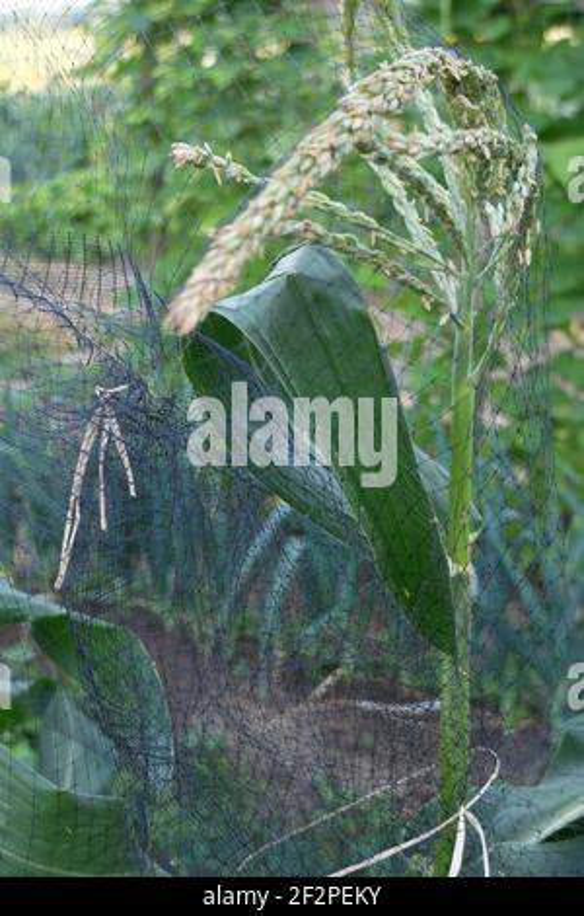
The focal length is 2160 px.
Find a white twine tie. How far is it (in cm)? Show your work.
Pixel: (413, 840)
Edge pixels: (238, 866), (475, 817)
Size in pixels = sqrt((475 - 238)^2 + (866 - 817)^2) = 242 px
Real size ≈ 16.0 cm
Depth = focal length * real size / size in pixels = 2160 * 16.0 / 242 = 142.8 cm
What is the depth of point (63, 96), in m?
1.60
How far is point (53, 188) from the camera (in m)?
1.84
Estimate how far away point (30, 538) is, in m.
1.64
